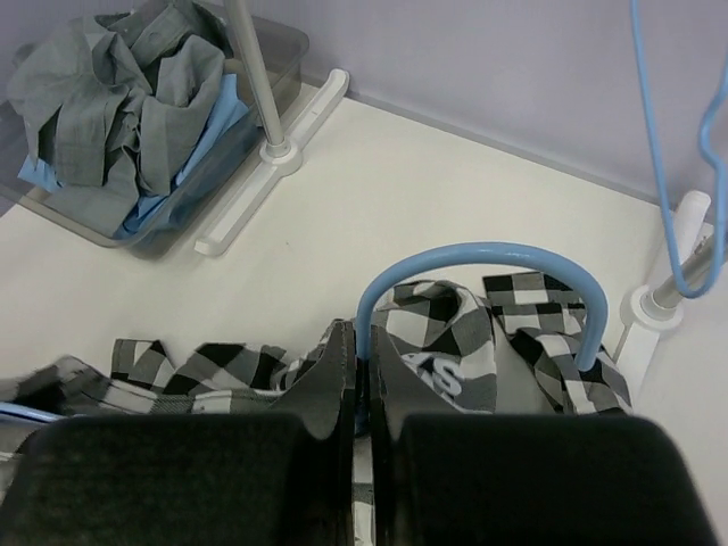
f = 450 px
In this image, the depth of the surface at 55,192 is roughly 557 millimetres.
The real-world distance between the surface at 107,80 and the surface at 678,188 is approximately 742 millimetres.
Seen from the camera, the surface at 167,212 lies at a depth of 547 millimetres.
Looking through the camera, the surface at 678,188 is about 572 millimetres away.
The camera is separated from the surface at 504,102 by 604 millimetres.
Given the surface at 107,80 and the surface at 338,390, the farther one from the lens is the surface at 107,80.
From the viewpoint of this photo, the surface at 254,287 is 561 millimetres away.
